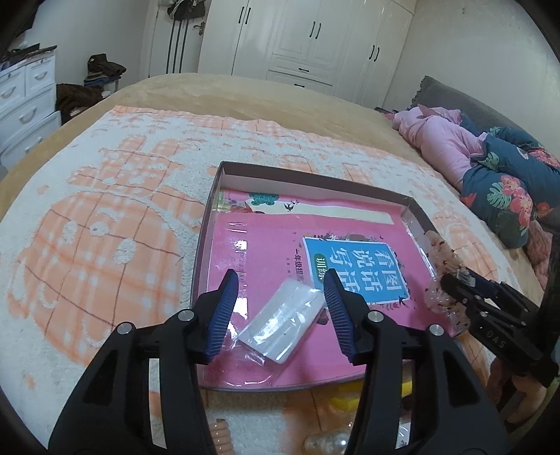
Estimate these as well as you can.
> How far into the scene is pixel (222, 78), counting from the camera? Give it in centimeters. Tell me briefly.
The camera is 104.0cm from pixel (222, 78).
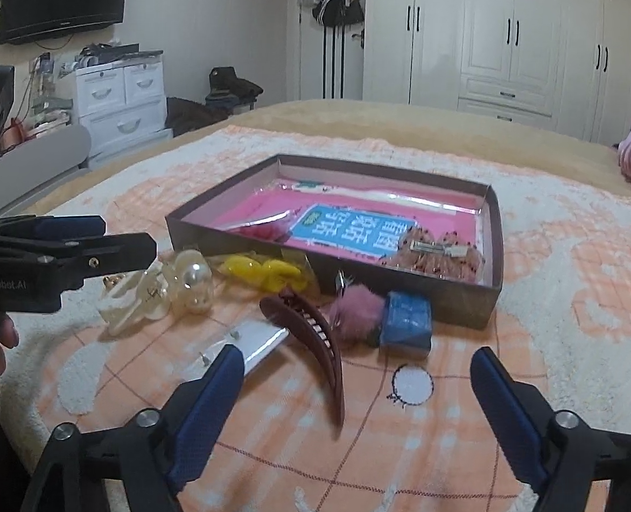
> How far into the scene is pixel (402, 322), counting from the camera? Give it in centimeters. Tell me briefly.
The camera is 19.4cm from pixel (402, 322).
